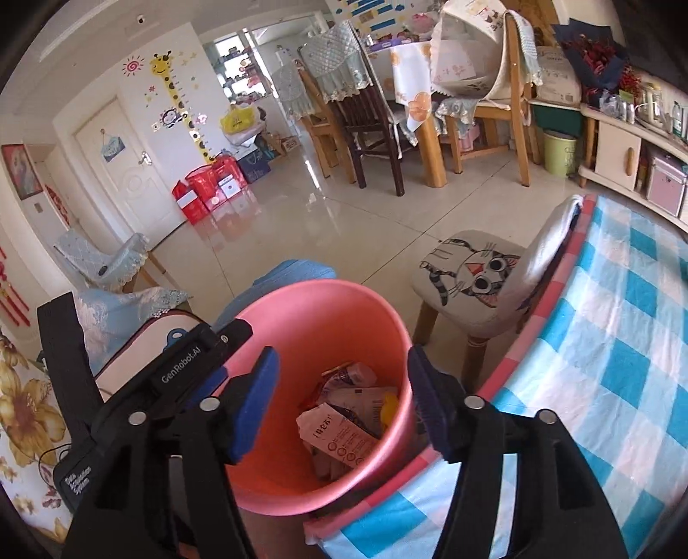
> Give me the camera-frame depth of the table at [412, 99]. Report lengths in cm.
About 94.5 cm from the camera.
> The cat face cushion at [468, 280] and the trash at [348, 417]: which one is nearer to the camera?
Going with the trash.
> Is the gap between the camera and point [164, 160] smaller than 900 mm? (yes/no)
no
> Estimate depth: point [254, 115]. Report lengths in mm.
Around 2402 mm.
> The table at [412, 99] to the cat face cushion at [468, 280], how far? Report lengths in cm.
Around 93.1 cm, point to point.
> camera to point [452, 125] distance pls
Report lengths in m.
Depth: 1.133 m.
